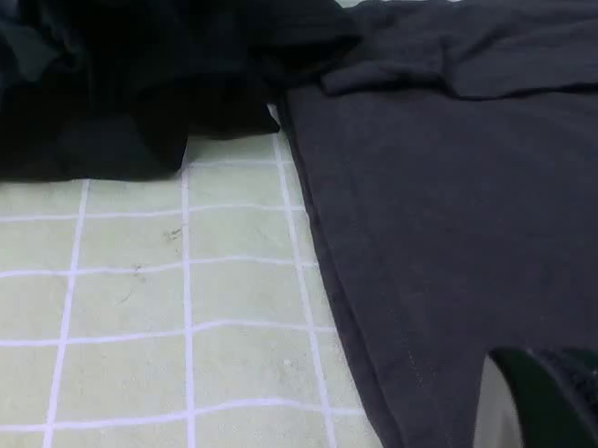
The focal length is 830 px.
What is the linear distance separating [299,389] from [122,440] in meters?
0.064

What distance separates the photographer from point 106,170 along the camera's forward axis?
391 millimetres

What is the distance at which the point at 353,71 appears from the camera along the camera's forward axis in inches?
18.25

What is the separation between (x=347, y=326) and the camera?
0.324 metres

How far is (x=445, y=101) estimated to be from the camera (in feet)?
1.494

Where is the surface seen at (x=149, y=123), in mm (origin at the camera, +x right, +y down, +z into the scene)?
(-69, -47, 379)

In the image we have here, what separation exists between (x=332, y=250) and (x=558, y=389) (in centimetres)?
25.4

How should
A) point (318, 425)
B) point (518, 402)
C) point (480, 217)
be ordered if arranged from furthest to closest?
1. point (480, 217)
2. point (318, 425)
3. point (518, 402)

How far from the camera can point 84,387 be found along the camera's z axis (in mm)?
292

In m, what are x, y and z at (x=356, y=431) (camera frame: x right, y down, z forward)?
(0.019, 0.070, 0.284)

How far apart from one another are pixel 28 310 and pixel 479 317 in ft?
0.579

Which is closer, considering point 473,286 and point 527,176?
point 473,286

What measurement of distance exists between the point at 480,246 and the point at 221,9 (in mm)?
166

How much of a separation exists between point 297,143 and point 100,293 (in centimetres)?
14.0

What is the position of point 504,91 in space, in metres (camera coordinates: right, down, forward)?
(0.114, -0.074, 0.470)

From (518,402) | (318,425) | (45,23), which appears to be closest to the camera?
(518,402)

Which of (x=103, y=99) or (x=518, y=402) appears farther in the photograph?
(x=103, y=99)

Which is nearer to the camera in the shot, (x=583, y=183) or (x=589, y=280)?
(x=589, y=280)

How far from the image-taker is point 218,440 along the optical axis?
277 mm

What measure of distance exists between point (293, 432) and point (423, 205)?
0.472ft

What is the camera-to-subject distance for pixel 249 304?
32.9 cm

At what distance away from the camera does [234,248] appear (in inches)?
14.03

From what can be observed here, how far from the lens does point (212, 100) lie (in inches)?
15.81
